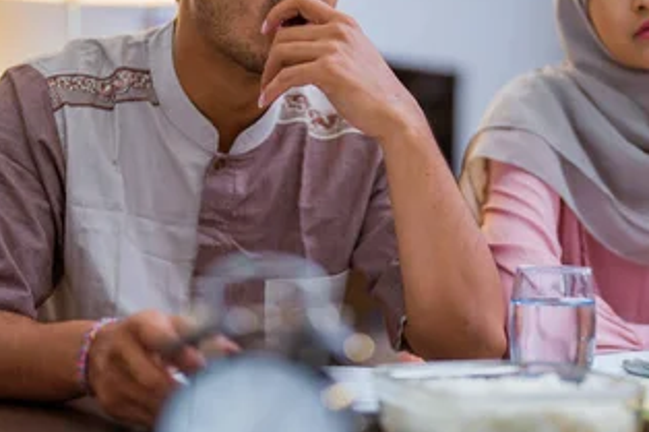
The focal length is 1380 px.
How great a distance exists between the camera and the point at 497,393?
0.94 m

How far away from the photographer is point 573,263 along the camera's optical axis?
193 cm

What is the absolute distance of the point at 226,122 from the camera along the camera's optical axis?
5.44 feet

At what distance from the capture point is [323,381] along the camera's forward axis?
806 mm

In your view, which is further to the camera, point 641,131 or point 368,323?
point 641,131

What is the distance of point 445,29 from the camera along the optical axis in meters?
5.00

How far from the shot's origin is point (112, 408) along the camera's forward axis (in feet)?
3.59

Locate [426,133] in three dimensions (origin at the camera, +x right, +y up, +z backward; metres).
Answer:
(0.11, 0.09, -1.52)

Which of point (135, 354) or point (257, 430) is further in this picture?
point (135, 354)

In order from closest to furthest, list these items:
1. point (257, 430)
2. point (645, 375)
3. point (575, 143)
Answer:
point (257, 430) < point (645, 375) < point (575, 143)

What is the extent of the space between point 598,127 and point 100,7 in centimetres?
175

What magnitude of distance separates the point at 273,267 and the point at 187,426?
0.21 meters

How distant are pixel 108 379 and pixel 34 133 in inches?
20.6

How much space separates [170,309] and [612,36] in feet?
2.66

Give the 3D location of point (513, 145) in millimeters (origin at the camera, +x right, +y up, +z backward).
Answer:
(264, 98, -1919)

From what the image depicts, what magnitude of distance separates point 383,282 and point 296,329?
84 centimetres

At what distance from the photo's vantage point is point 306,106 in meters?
1.74

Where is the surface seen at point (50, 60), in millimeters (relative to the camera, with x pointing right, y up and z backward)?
(-319, 181, -1619)

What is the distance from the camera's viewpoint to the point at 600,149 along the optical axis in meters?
1.98

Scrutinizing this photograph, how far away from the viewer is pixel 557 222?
195cm

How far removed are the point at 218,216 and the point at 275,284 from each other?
2.43 feet

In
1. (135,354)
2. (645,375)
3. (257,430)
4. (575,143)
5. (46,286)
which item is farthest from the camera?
(575,143)

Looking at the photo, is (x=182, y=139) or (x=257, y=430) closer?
(x=257, y=430)
